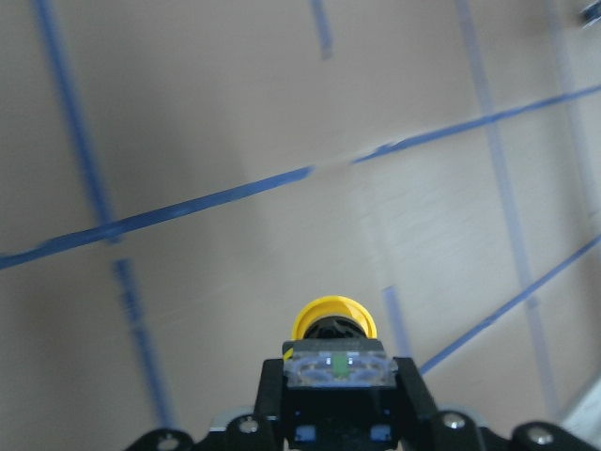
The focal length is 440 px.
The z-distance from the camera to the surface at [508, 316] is 57.3 centimetres.
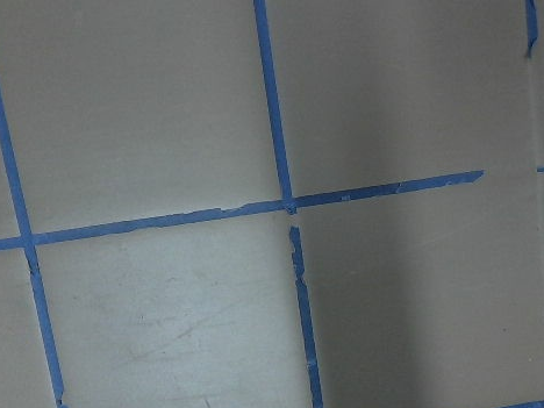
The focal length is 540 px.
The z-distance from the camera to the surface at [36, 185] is 50.5 centimetres.
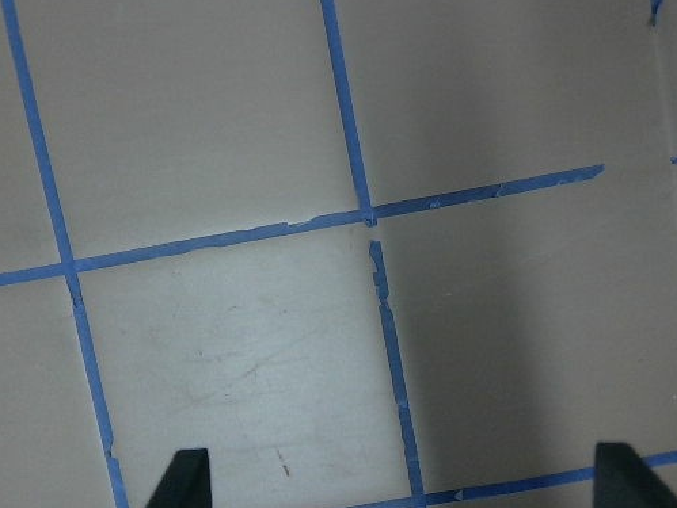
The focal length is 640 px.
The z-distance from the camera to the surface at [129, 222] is 50.1 centimetres.
